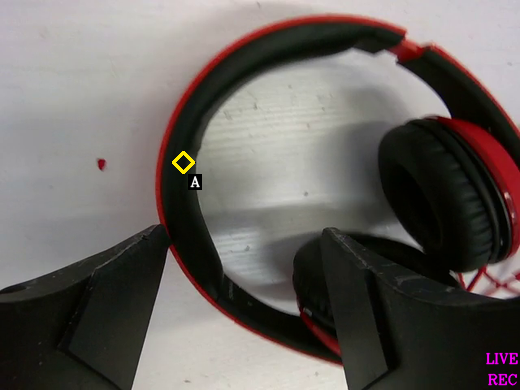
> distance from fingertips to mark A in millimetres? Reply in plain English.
From the end effector fingertips to mark A it is 48 millimetres.
